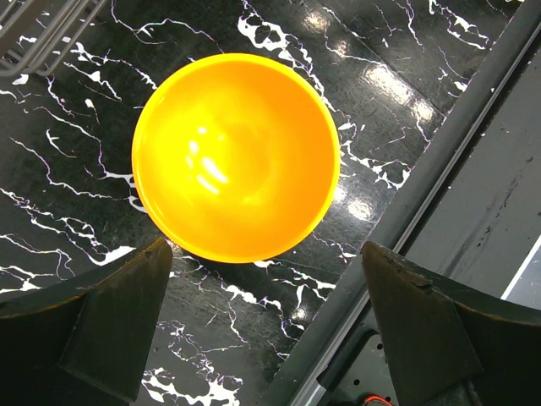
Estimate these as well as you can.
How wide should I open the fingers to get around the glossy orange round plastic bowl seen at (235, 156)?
roughly 11.0 cm

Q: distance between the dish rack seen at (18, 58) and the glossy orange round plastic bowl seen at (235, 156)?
Somewhere around 18.0 cm.

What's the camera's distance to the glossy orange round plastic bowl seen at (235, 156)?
The glossy orange round plastic bowl seen at (235, 156) sits about 21.3 cm away.

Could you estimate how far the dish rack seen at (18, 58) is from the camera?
Looks like 23.8 cm.

